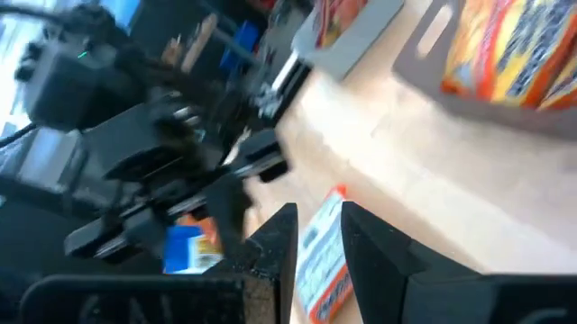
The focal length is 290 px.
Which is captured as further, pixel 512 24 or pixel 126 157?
pixel 512 24

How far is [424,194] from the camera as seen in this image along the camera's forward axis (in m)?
0.304

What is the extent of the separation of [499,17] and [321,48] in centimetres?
33.1

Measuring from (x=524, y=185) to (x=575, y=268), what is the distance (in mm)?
67

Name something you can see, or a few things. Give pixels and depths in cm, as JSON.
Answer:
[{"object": "orange-and-white packet", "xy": [325, 256], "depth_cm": 33.7}]

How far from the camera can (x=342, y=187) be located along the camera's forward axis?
392 millimetres

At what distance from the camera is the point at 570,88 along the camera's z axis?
7.59 inches

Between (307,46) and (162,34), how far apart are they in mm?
4268

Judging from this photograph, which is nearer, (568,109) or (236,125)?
(568,109)

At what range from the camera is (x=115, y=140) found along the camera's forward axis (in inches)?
7.33

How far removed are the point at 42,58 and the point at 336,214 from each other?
0.308m

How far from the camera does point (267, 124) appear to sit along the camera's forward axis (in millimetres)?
698

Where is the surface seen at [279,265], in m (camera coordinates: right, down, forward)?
(-0.002, 0.021, 0.061)

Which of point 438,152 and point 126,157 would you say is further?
point 438,152

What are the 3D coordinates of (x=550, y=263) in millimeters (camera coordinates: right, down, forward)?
(184, 70, 203)

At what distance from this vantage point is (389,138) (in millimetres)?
379

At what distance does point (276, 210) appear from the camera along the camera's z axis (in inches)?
20.90

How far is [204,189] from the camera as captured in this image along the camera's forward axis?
227mm
